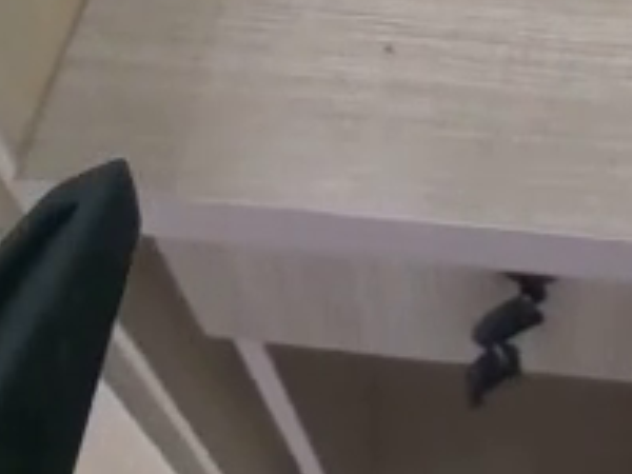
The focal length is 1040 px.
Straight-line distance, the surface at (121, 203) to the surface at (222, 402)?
approximately 46.7 cm

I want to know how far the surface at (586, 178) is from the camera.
approximately 32.0 cm

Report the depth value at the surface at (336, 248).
approximately 34.4 cm

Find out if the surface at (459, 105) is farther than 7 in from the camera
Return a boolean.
true

